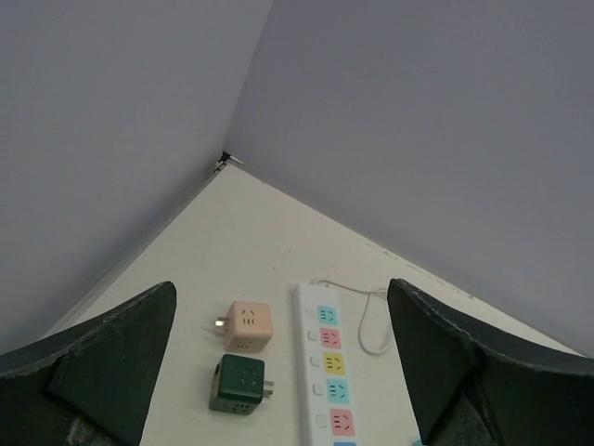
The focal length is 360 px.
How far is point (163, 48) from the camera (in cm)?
41.7
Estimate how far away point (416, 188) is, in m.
0.782
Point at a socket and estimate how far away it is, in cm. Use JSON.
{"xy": [329, 372], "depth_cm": 53.6}
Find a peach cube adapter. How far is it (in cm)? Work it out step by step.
Pixel: (246, 325)
Edge pixels: (216, 325), (273, 329)
Apparent span = √((273 - 216)² + (329 - 325)²) = 57 px
Actual span ≈ 8.7 cm
Depth = focal length × actual span / apparent span = 360 × 8.7 / 57 = 54.9 cm
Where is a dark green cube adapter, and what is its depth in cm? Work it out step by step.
Pixel: (239, 383)
Edge pixels: (237, 413), (247, 356)
Apparent span = √((247 - 237)² + (413 - 356)²) = 58 px
Actual span ≈ 7.1 cm
Depth = focal length × actual span / apparent span = 360 × 7.1 / 58 = 44.1 cm
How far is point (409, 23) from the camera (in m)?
0.612
